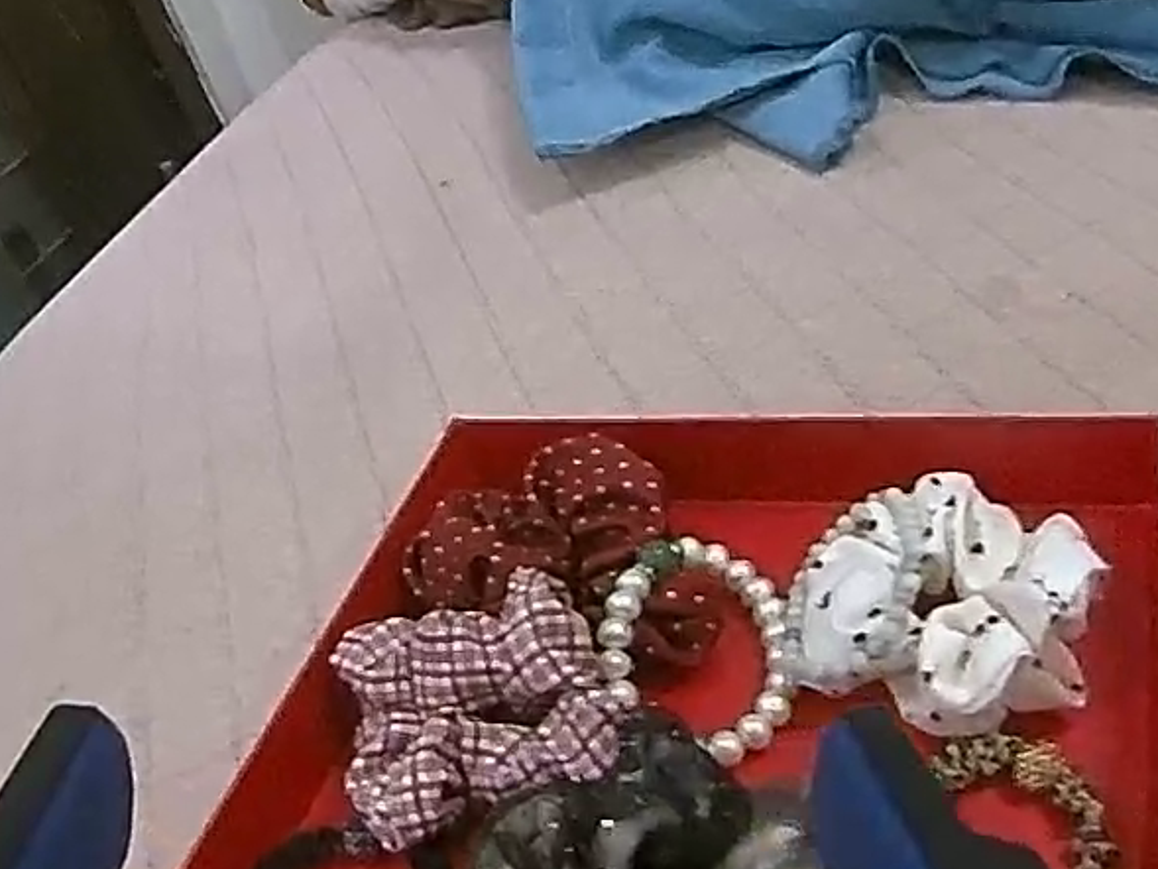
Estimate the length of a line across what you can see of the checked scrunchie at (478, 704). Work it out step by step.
Physical size ~ 7.3 cm
Edges: (353, 751), (596, 649)
Apparent size = sqrt((596 - 353)**2 + (751 - 649)**2) = 264 px
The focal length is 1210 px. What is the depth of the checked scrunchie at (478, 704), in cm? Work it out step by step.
Depth = focal length * physical size / apparent size = 1210 * 7.3 / 264 = 33.5 cm
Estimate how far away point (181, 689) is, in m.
0.42
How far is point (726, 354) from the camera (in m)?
0.47
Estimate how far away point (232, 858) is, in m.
0.31
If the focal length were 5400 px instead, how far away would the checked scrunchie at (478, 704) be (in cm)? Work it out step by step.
Depth = focal length * physical size / apparent size = 5400 * 7.3 / 264 = 149.3 cm
